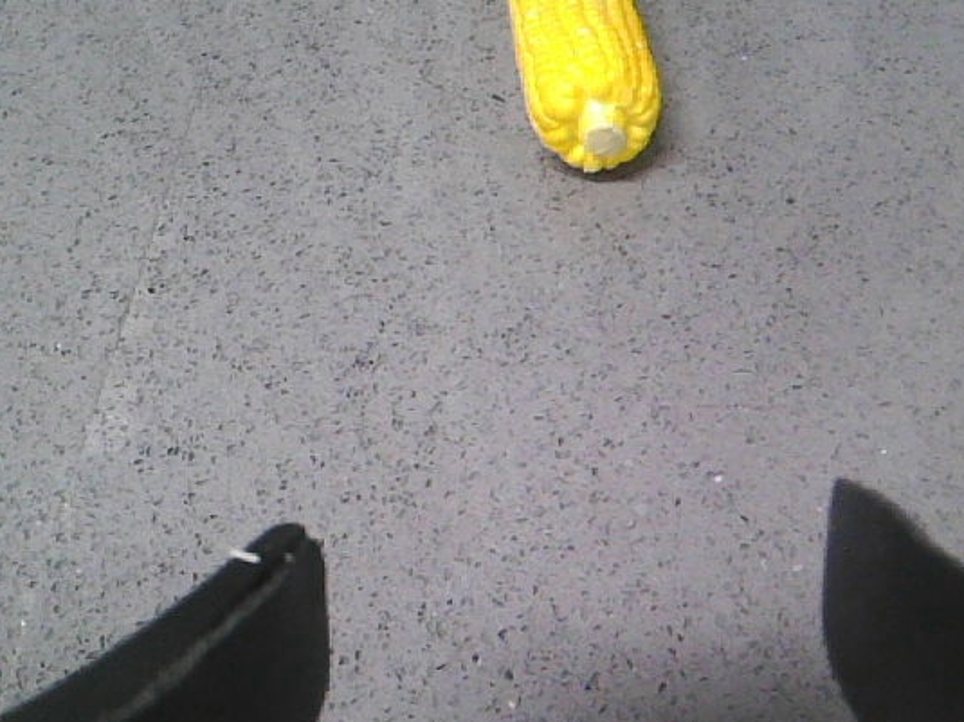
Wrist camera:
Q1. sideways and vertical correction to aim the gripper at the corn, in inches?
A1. Right by 0.2 inches; up by 1.9 inches.

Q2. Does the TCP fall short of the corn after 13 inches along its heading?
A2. No.

